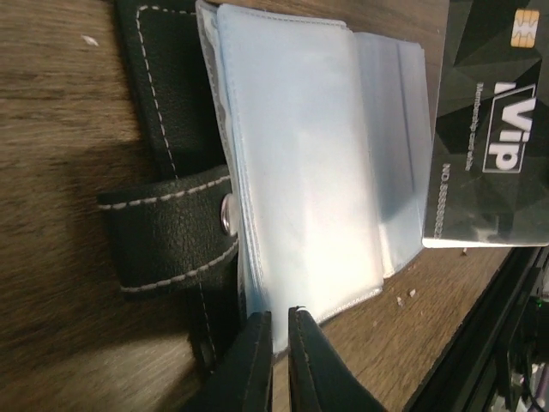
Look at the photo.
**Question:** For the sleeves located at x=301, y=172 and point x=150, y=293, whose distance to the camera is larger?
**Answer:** sleeves located at x=301, y=172

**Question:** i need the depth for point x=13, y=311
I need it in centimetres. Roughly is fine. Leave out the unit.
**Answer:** 6

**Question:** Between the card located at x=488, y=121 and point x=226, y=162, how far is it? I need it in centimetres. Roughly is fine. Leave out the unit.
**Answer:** 9

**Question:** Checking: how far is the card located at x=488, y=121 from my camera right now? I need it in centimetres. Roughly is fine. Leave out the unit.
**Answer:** 12

